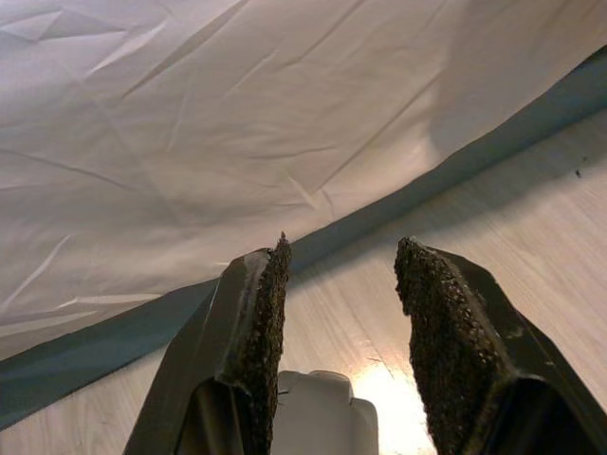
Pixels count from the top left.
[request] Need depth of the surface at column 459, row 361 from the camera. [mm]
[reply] 69
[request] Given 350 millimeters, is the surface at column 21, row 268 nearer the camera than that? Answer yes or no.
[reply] Yes
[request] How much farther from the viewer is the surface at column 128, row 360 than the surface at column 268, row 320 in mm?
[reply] 440
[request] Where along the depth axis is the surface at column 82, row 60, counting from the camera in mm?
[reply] 174
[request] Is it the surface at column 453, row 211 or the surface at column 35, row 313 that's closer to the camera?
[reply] surface at column 35, row 313
